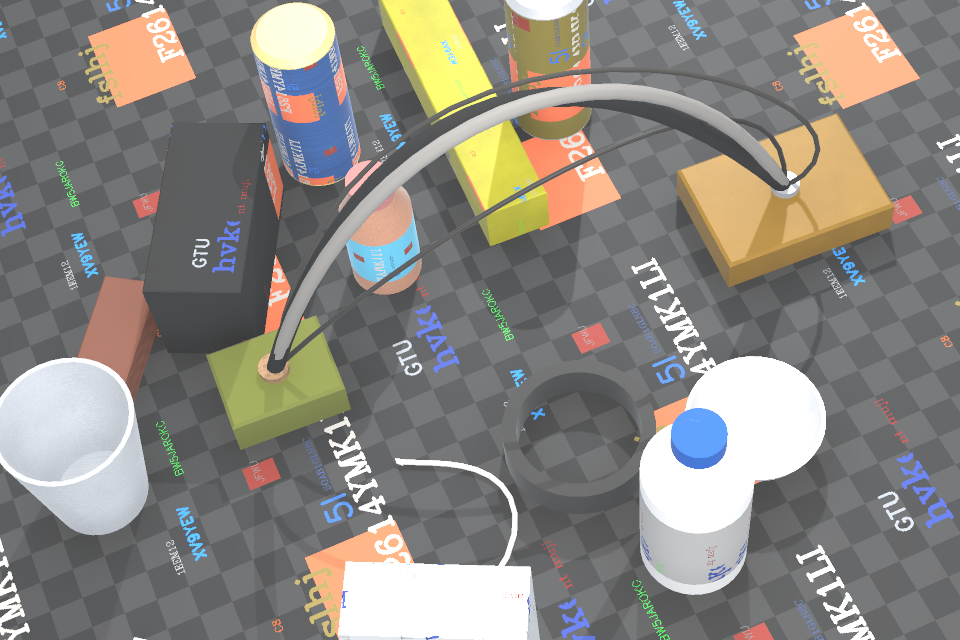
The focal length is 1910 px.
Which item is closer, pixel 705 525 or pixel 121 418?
pixel 705 525

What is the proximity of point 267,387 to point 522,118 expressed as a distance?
262 mm

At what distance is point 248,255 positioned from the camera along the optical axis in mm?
1181

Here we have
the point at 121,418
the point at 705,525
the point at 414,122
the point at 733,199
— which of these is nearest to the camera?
the point at 705,525

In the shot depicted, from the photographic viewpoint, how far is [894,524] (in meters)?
1.133

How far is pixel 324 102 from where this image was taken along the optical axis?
47.81 inches

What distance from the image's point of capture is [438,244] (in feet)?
3.718

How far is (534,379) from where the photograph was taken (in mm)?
1174

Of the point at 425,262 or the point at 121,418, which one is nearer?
the point at 121,418

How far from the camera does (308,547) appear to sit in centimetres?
115.3

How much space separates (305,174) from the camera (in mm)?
1276

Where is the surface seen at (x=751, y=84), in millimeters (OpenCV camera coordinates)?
(186, -161, 1308)

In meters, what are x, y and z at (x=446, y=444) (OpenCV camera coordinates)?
(-0.021, 0.077, 1.182)

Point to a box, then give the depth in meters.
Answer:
[214, 236], 1.183 meters

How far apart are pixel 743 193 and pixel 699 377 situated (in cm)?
12.7

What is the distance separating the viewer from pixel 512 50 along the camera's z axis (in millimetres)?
1230

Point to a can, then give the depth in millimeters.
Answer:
[306, 92], 1199 millimeters

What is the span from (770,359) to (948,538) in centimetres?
14.9

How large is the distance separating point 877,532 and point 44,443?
1.652 ft
